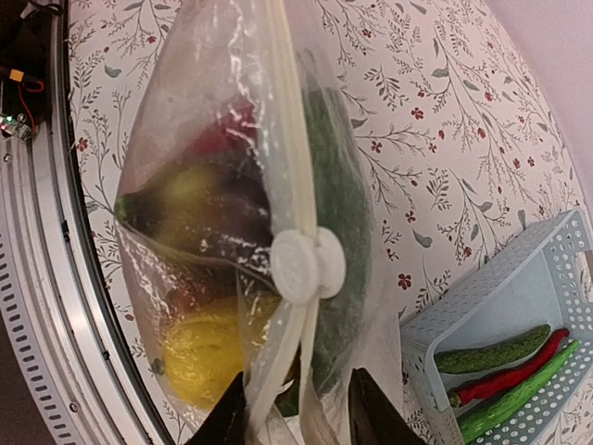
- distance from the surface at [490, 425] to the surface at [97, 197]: 49.0 centimetres
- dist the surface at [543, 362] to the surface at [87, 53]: 70.0 centimetres
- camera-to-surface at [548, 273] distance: 34.9 centimetres
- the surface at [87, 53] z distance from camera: 28.2 centimetres
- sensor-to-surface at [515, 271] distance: 24.1 centimetres
